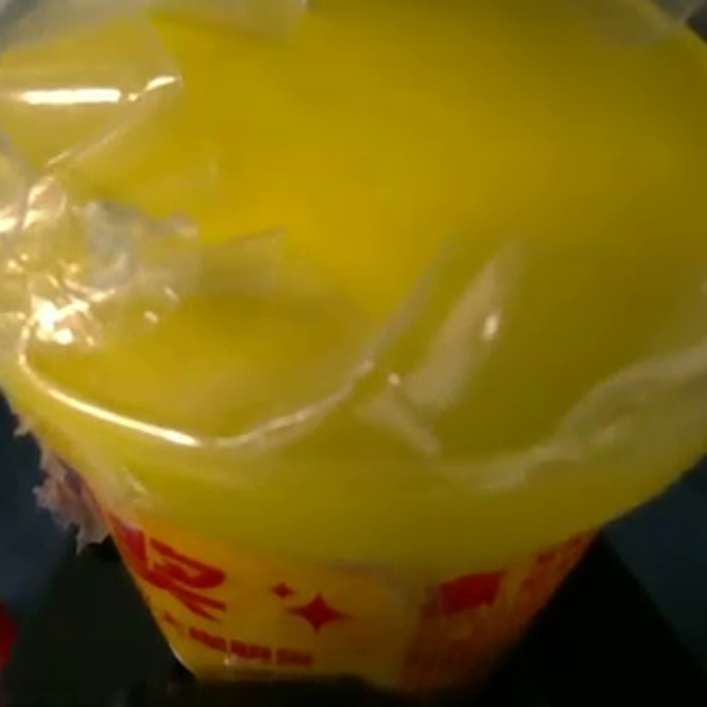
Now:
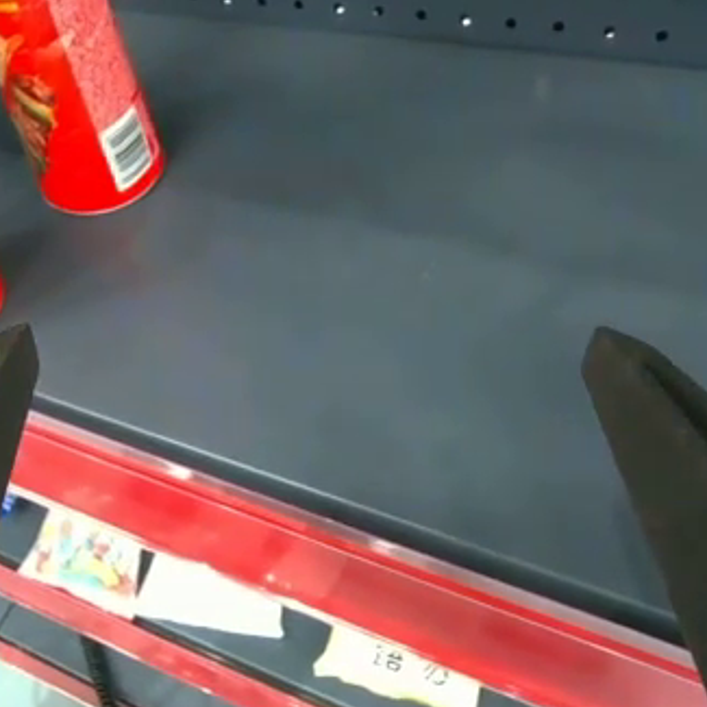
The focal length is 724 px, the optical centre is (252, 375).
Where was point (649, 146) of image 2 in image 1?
out of view
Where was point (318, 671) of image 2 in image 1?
out of view
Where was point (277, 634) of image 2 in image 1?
out of view
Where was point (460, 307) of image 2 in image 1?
out of view
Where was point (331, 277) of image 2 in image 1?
out of view
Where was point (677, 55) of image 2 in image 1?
out of view
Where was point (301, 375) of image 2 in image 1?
out of view
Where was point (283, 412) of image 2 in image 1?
out of view
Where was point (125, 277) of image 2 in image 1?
out of view
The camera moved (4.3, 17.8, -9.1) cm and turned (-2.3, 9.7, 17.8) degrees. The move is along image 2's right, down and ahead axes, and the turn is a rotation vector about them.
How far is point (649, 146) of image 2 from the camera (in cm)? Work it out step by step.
Match in image 1: out of view, so can't triangulate
Depth by eye ≈ 32.9 cm
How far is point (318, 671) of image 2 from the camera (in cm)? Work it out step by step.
Match in image 1: out of view, so can't triangulate
Depth by eye ≈ 59.5 cm
